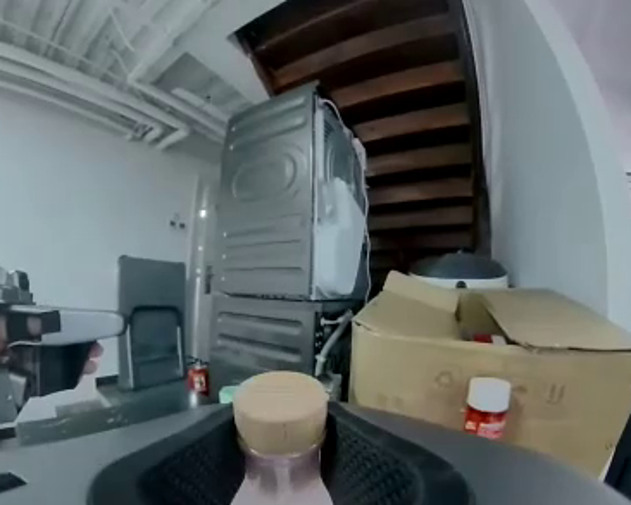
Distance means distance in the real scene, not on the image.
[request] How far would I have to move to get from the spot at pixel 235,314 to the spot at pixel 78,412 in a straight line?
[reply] 24.7 inches
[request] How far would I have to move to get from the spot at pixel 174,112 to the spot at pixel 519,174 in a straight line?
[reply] 95.0 inches
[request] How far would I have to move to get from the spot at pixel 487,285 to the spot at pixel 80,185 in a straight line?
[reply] 108.3 inches
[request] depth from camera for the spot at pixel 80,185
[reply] 61.1 inches
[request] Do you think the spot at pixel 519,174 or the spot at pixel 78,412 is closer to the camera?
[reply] the spot at pixel 78,412
